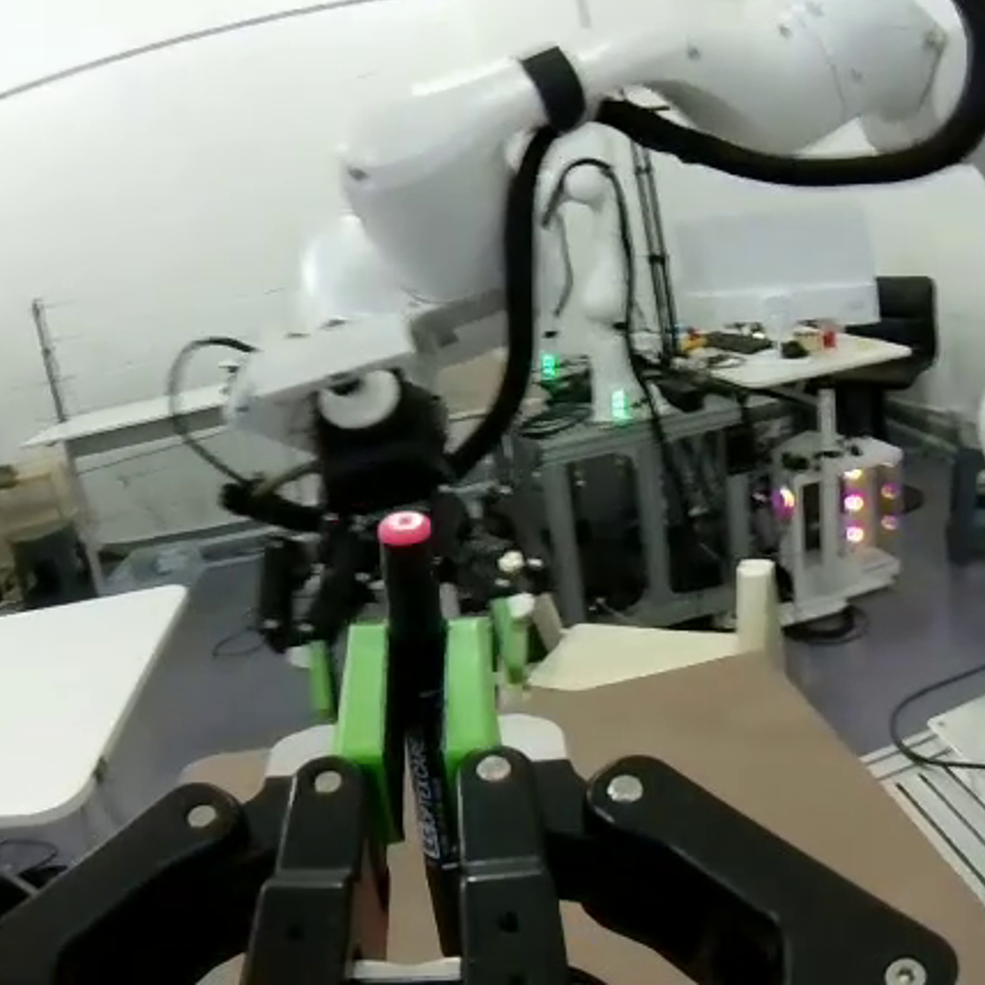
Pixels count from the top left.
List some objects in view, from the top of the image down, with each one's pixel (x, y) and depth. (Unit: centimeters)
black office chair: [907, 304], 279.1 cm
white table: [769, 369], 221.2 cm
white table: [104, 431], 312.3 cm

